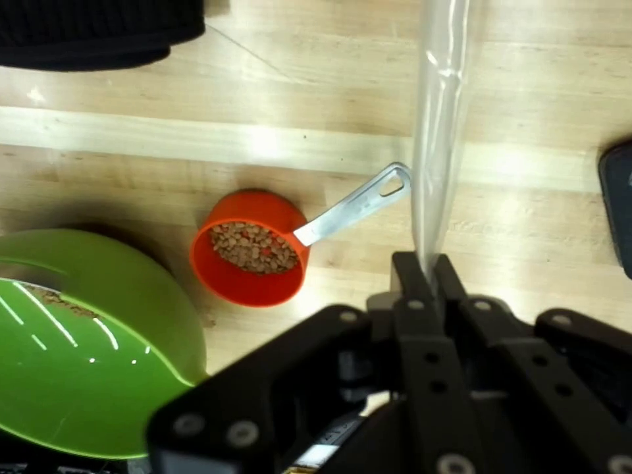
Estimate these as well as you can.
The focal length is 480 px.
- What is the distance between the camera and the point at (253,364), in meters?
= 0.102
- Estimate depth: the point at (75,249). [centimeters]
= 28.1
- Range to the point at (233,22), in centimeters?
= 24.8
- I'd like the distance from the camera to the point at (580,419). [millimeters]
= 79
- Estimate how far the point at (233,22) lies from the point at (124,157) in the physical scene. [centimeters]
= 11.6
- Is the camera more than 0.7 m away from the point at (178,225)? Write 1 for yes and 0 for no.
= 0
